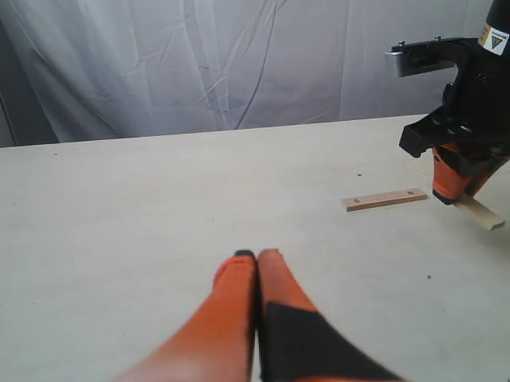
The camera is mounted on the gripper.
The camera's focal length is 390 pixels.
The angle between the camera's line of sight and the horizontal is 32 deg.
